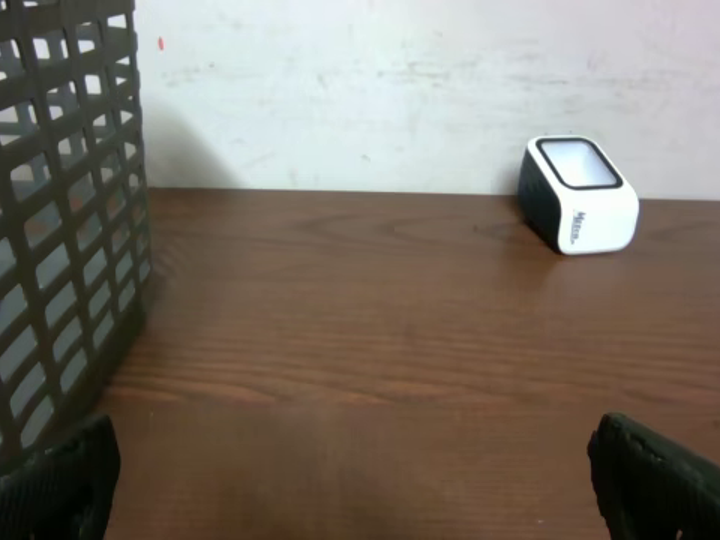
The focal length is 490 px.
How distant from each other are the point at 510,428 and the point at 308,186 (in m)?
0.399

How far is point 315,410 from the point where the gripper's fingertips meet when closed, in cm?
23.0

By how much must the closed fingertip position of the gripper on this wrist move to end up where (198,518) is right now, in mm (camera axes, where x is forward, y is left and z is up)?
(157, 82, -97)

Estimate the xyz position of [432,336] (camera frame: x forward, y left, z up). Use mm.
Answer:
(384, -57, -52)

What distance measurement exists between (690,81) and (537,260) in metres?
0.295

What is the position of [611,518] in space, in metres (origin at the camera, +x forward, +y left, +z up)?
(0.085, -0.044, -0.043)

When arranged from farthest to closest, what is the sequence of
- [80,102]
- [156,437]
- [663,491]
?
[156,437]
[80,102]
[663,491]

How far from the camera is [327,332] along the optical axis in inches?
15.08

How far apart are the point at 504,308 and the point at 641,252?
0.192 metres

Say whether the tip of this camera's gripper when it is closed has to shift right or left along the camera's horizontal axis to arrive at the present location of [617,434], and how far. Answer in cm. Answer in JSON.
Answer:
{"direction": "right", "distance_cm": 4.8}

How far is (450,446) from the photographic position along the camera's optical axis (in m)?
0.297

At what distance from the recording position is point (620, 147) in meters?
0.597

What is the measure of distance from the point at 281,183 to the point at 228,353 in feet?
0.991

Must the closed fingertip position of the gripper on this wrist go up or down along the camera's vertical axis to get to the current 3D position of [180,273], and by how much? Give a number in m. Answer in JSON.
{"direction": "up", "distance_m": 0.030}

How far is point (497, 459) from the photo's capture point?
0.952 feet

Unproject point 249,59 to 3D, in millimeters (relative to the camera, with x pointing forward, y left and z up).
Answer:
(530, 121, 231)

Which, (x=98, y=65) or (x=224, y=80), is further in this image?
(x=224, y=80)

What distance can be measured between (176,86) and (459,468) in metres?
0.493

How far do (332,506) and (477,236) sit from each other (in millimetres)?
337

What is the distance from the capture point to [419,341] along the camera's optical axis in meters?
0.378

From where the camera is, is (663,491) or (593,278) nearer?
(663,491)

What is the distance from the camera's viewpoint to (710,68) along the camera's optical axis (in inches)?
21.68

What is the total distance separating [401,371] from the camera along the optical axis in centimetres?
35.1

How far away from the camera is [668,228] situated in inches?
21.71

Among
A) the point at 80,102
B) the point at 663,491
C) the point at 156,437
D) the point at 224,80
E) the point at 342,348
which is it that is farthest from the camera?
the point at 224,80

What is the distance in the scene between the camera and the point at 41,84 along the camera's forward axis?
0.693 ft

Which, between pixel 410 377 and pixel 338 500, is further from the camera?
pixel 410 377
